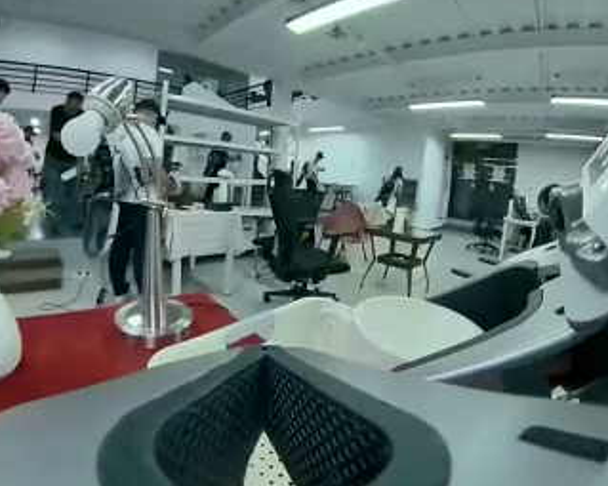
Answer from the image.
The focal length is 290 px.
**Give an estimate of the distance between the spot at (481, 56) and the spot at (202, 52). Measure in centimetres. Round it.**
Roughly 350 centimeters in a straight line.

**Not the pixel distance, the real one: how far is the spot at (523, 111) from the spot at (368, 378) in centimetres? Round it.**
My estimate is 622 centimeters.

**Please determine whether the spot at (366, 422) is closer to the camera than the spot at (42, 237). True or false?**
true

**Give me the depth of the spot at (509, 195). Measure in centimetres. Round it.**
It's roughly 515 centimeters from the lens.

**For the log: distance between the spot at (366, 422) and the spot at (42, 237) in centimetres? Round it.**
It comes to 387 centimeters.

**Give me the range from the camera to the spot at (368, 378). Measure in centimetres. Round it.**
The depth is 8 centimeters.

**Say the depth of the spot at (523, 111). Measure in centimetres. Round it.**
Roughly 431 centimeters.

